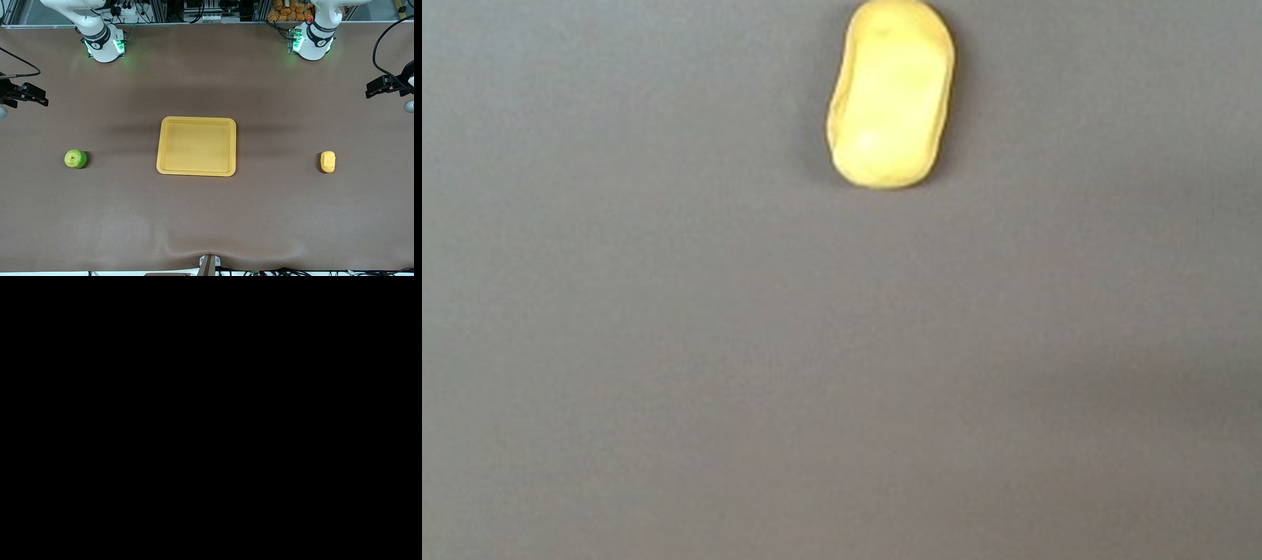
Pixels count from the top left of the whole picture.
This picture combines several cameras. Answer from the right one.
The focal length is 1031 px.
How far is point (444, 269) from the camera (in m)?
0.585
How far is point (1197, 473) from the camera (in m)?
0.605
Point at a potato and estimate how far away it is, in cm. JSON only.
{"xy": [890, 94], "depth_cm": 49.9}
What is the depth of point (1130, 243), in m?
0.564
